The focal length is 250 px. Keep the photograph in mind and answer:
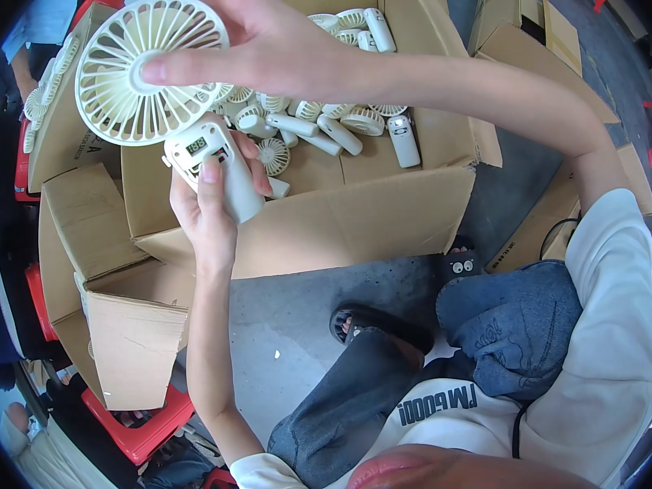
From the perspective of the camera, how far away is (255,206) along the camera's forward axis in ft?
0.696

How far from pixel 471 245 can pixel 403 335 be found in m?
0.277

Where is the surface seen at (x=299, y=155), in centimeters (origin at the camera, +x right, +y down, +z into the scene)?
(-6.1, -20.3, 54.9)

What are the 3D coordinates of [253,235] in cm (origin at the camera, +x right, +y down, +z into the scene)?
(-9.4, -1.2, 31.8)

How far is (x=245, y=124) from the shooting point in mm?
443

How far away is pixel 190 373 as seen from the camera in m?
0.245

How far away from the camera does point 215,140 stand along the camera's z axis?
0.467 feet

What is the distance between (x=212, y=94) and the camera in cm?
11.4

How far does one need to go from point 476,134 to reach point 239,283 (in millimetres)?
642

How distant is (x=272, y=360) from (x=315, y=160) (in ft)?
1.911

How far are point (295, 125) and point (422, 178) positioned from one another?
31.3 cm

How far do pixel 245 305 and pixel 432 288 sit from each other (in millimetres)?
509

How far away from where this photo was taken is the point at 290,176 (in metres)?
0.558

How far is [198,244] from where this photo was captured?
0.191m

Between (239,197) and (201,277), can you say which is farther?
(201,277)

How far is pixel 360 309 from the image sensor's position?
609 millimetres

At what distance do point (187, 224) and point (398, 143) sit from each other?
42.8 centimetres

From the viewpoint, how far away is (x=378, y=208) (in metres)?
0.278

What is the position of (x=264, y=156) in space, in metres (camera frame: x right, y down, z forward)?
(-0.137, -0.198, 0.527)
